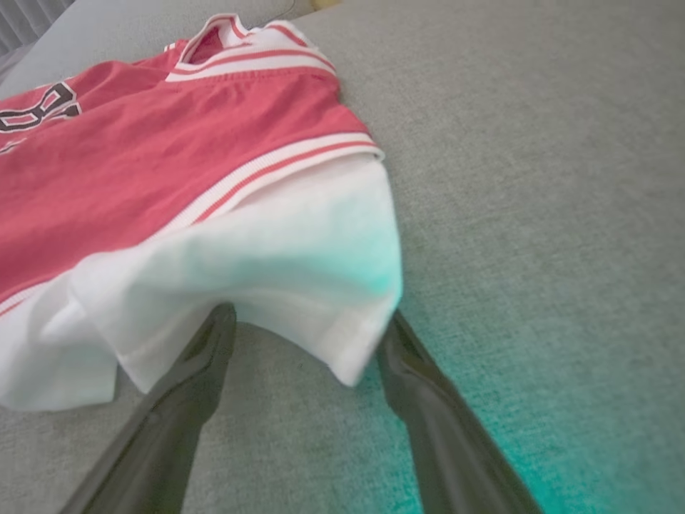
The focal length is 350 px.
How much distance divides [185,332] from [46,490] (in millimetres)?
67

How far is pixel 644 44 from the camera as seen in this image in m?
0.180

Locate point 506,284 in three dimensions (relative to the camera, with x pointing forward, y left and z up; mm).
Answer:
(112, -49, -9)

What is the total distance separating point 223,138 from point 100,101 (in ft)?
0.397

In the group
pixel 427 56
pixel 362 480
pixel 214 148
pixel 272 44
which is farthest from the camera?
pixel 427 56

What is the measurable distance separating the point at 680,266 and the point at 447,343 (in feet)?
0.231

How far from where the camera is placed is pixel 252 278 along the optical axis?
94 mm

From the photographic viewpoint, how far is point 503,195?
0.431 ft

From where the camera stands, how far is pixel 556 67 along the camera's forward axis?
17.5cm

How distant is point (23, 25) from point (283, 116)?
4039 mm

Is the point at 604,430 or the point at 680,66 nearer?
the point at 604,430

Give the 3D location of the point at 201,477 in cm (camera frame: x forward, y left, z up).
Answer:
(8.8, 3.9, -6.1)

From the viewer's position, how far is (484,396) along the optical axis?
0.095m

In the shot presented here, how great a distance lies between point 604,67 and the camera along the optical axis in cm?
17.1

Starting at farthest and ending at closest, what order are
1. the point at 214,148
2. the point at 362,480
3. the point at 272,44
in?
1. the point at 272,44
2. the point at 214,148
3. the point at 362,480

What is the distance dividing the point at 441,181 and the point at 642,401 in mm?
88

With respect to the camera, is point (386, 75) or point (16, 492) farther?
point (386, 75)

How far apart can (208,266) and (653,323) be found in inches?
4.71

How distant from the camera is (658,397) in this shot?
3.56 inches

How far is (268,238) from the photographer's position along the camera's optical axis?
9.0 cm

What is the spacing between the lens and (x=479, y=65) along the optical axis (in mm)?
185

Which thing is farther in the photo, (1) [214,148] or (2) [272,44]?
(2) [272,44]

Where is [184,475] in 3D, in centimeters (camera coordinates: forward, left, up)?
(6.7, 3.3, -4.6)
